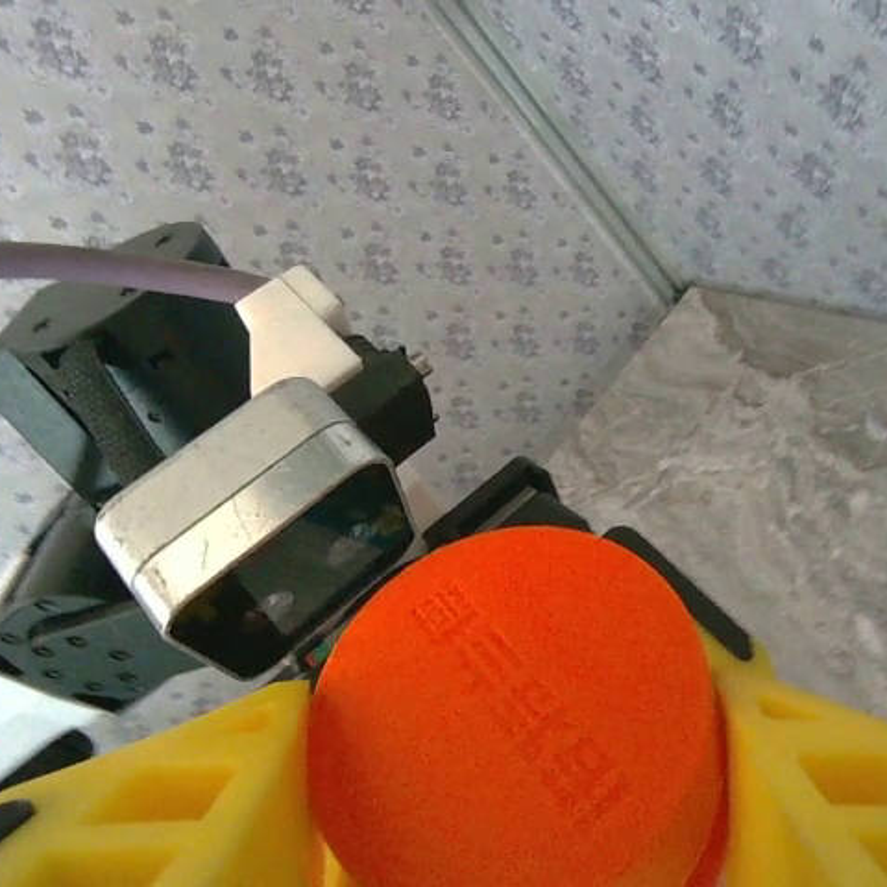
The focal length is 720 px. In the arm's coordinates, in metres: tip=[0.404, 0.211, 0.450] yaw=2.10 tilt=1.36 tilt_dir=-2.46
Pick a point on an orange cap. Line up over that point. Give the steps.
Orange cap: pixel (514, 719)
Spot straight below the gripper: (515, 717)
Error right in the image ≈ 0.007 m
Error up in the image ≈ -0.008 m
Image right, in the arm's axes = (cos(yaw), sin(yaw)) = (cos(2.10), sin(2.10)) = (-0.505, 0.863)
Image up, in the arm's axes = (-sin(yaw), cos(yaw)) = (-0.863, -0.505)
Move = error right * image right + error up * image up = 0.007 * (-0.505, 0.863) + (-0.008) * (-0.863, -0.505) = (0.003, 0.010) m
Goal = tip + move = (0.404, 0.211) + (0.003, 0.010) = (0.407, 0.221) m
Length of the move = sqrt(0.003^2 + 0.010^2) = 0.010 m
Lined up before moving (within 0.02 m)? 0.010 < 0.02, so yes
